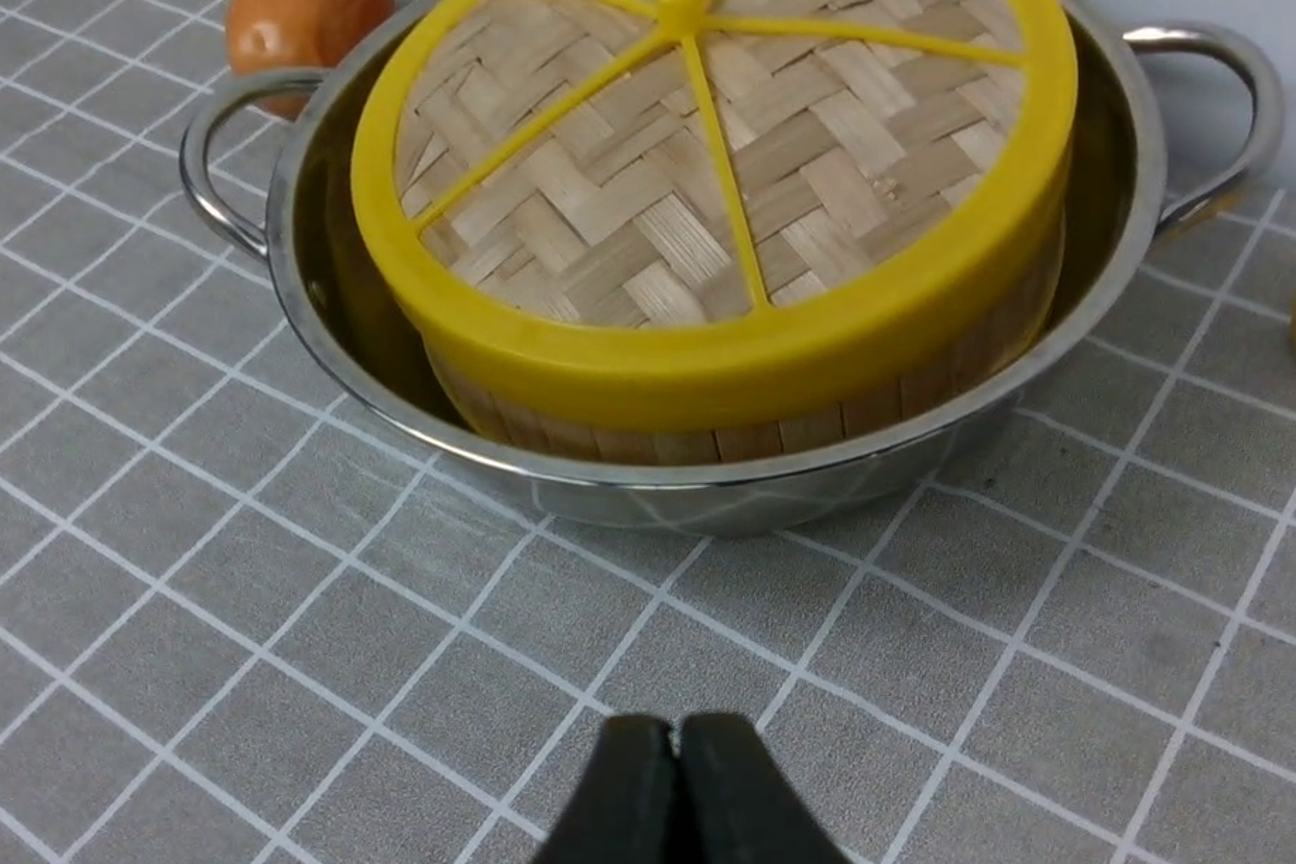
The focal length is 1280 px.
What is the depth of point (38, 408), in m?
0.482
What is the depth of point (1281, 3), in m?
0.411
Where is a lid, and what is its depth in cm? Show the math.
Position in the image: (713, 146)
Edge pixels: (355, 187), (1058, 187)
Size in the image = 1058 - 355 = 703 px
True size ~ 20.0 cm
Distance from the camera = focal length * true size / size in the image = 1280 * 20.0 / 703 = 36.4 cm
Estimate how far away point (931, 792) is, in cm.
34.1
